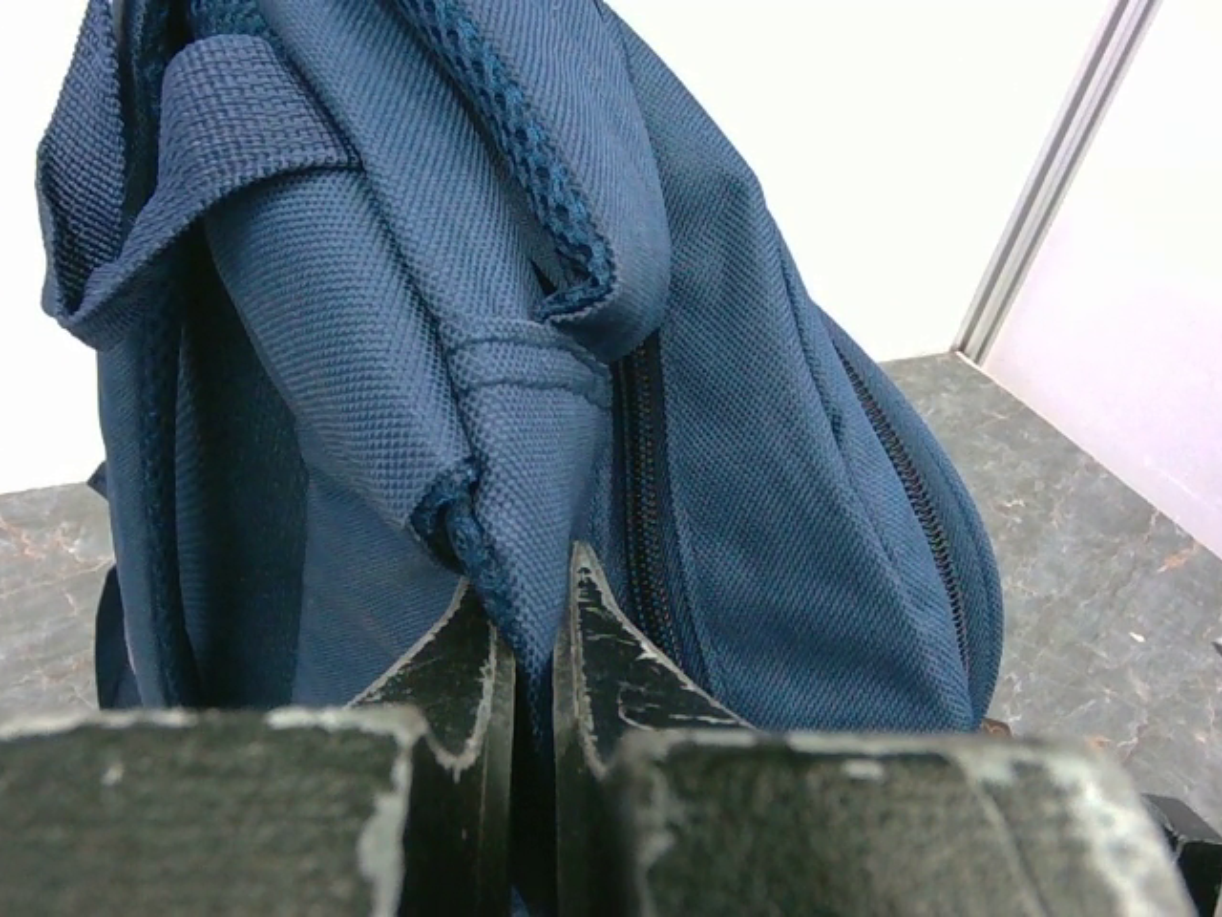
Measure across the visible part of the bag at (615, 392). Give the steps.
Real size ≈ 14.0 cm
Endpoints: (100, 392), (898, 392)
Apparent size = 898 − 100 = 798 px
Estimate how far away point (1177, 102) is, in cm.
71.2
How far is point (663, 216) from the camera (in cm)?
12.1
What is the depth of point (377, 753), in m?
0.034
